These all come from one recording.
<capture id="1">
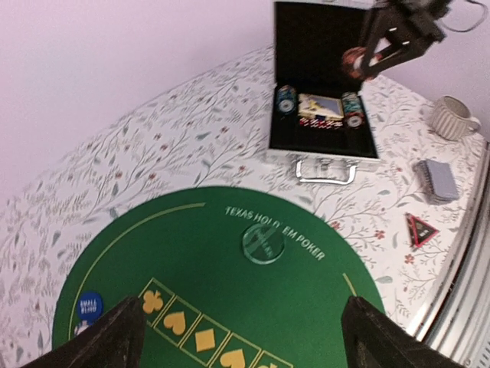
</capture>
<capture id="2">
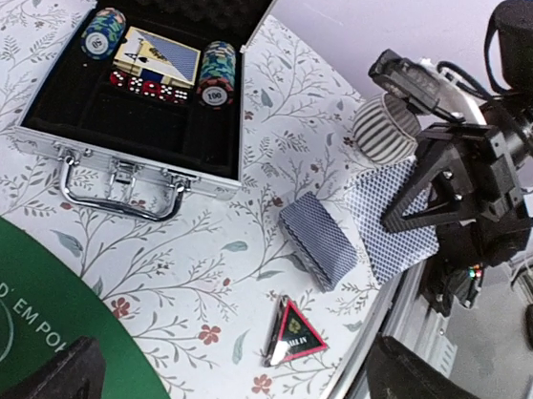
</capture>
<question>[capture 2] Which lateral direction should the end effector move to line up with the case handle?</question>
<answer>left</answer>
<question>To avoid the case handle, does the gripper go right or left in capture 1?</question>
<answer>left</answer>
